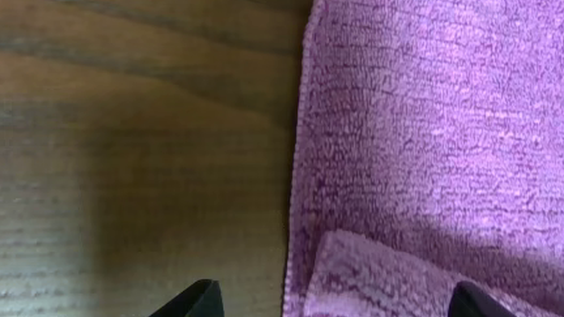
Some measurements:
- Find the real distance, not the image one, between the spot at (308, 240) and the spot at (263, 20).
[1] 6.8 centimeters
[2] 12.2 centimeters
- 1
- Distance, the spot at (552, 213) to the spot at (492, 181)?
[1] 1.7 centimeters
[2] 3.2 centimeters
- 2
- For the spot at (492, 181) and the spot at (323, 260), whose distance to the camera is larger?
[1] the spot at (492, 181)
[2] the spot at (323, 260)
- 1
- Can you measure the spot at (0, 301) to the spot at (323, 260)?
[1] 8.1 centimeters
[2] 5.1 centimeters
- 1
